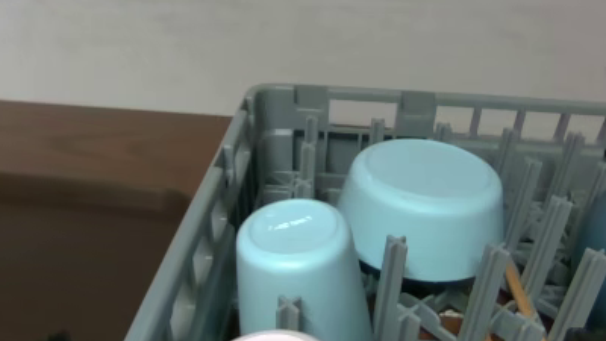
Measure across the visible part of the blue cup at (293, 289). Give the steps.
True size ≈ 6.1 cm
Edge pixels: (238, 292), (362, 286)
Apparent size = √((362 - 238)² + (292 - 286)²) = 124 px
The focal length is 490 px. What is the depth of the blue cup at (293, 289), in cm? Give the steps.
Depth = focal length × true size / apparent size = 490 × 6.1 / 124 = 24.1 cm
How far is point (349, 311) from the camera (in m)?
0.243
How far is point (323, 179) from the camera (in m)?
0.453
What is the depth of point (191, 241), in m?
0.243
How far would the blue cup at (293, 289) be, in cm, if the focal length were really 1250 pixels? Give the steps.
Depth = focal length × true size / apparent size = 1250 × 6.1 / 124 = 61.5 cm
